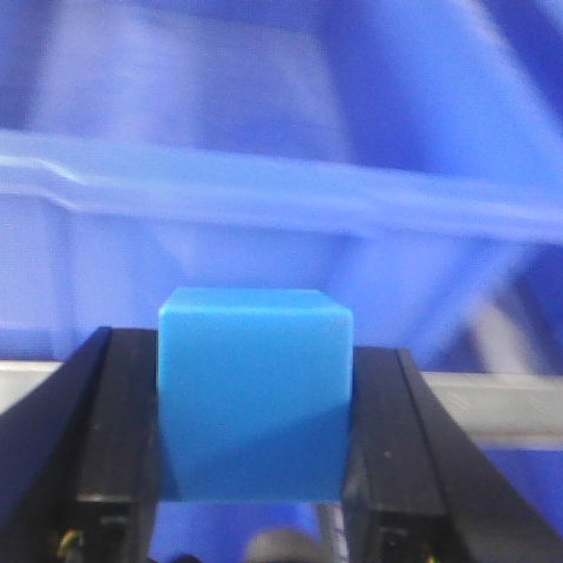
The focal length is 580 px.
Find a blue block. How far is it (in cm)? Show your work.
Position in the image: (256, 360)
Edge pixels: (158, 394), (350, 394)
Apparent span = 350 - 158 = 192 px
Real span ≈ 3.3 cm
Distance from the camera = focal length · real span / apparent span = 580 · 3.3 / 192 = 10.0 cm
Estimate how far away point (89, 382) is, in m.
0.093
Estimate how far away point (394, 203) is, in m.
0.241
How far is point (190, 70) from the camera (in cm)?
57.8
